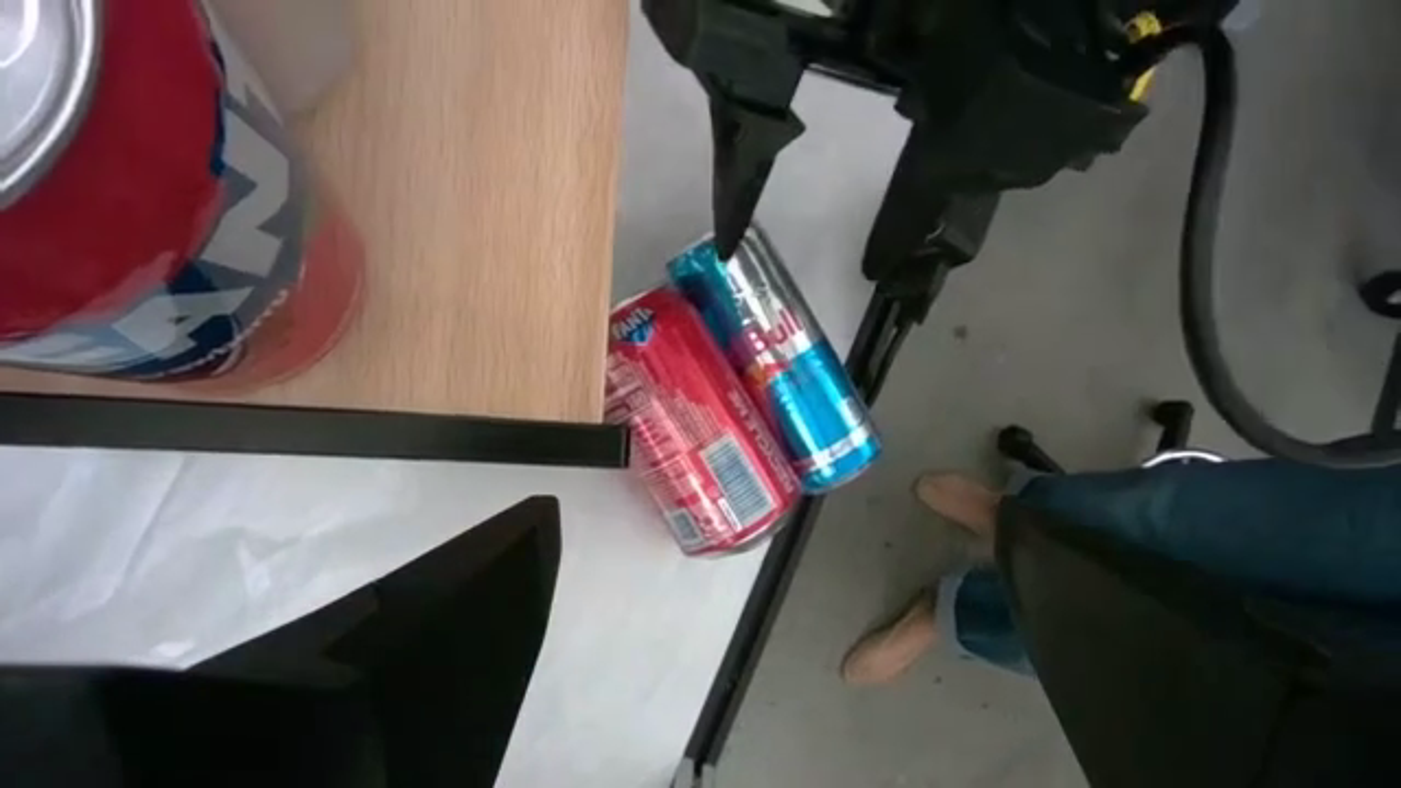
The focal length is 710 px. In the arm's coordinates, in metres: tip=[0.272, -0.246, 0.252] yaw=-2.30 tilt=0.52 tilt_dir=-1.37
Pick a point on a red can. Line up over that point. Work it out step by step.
Red can: at (132, 178)
Spot straight below the gripper: (561, 468)
Offset right in the picture: about -0.084 m
Offset up in the picture: about 0.044 m
Picture right, in the arm's axes = (cos(yaw), sin(yaw)) = (cos(-2.30), sin(-2.30)) = (-0.666, -0.746)
Picture up, in the arm's axes = (-sin(yaw), cos(yaw)) = (0.746, -0.666)
Move = offset right * picture right + offset up * picture up = -0.084 * (-0.666, -0.746) + 0.044 * (0.746, -0.666) = (0.089, 0.033) m
Target = tip + move = (0.272, -0.246) + (0.089, 0.033) = (0.361, -0.213) m
Distance to move = sqrt(0.089^2 + 0.033^2) = 0.095 m
Lined up before moving (within 0.02 m)? 0.095 >= 0.02, so no
